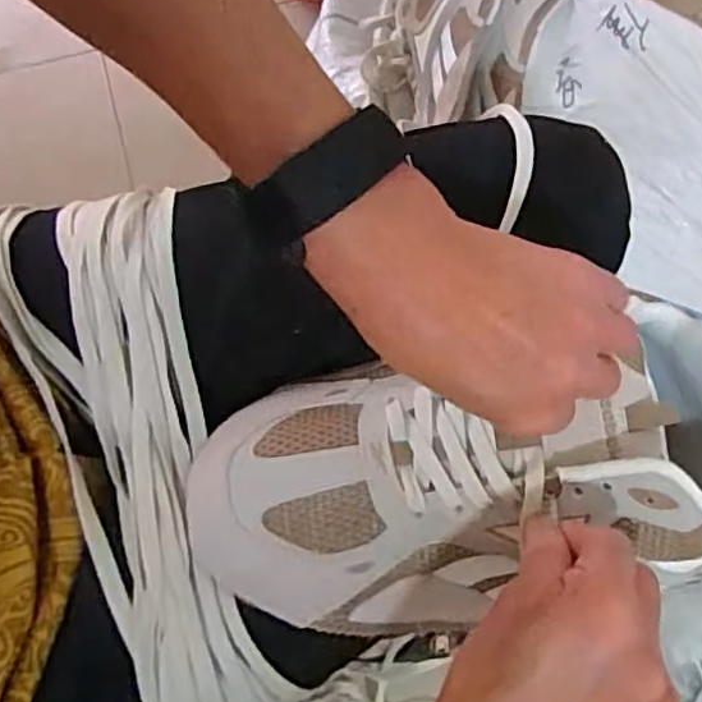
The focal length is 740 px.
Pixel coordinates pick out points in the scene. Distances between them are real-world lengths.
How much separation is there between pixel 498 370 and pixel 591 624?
8.7 centimetres

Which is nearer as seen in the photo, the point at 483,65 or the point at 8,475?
the point at 8,475

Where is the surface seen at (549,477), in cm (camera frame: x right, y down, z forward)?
(8.5, 5.1, 31.8)

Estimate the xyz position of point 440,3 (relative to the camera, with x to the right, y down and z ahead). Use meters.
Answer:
(0.076, -0.294, 0.586)

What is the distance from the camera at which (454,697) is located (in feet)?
0.871

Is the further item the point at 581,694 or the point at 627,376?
the point at 627,376

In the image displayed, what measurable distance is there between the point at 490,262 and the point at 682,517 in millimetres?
145

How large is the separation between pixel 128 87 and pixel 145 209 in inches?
18.08

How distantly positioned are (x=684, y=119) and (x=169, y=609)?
61.0 cm

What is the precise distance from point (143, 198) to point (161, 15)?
0.194 metres

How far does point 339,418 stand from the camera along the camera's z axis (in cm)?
34.7

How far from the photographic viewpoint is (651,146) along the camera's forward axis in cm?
67.3

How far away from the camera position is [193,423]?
37.3 centimetres

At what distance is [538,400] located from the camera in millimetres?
257

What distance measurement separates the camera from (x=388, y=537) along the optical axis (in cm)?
33.9

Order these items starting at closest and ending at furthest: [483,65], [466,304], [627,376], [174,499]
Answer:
[466,304]
[627,376]
[174,499]
[483,65]

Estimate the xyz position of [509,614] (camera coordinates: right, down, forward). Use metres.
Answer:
(0.057, 0.089, 0.268)

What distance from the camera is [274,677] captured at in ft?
1.202

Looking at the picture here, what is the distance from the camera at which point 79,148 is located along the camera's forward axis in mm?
815

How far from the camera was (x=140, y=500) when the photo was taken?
362 mm

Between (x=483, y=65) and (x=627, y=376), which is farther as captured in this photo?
(x=483, y=65)

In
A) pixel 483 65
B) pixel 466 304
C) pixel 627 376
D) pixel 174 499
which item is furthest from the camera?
pixel 483 65

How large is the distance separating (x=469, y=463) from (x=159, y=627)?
0.152 m
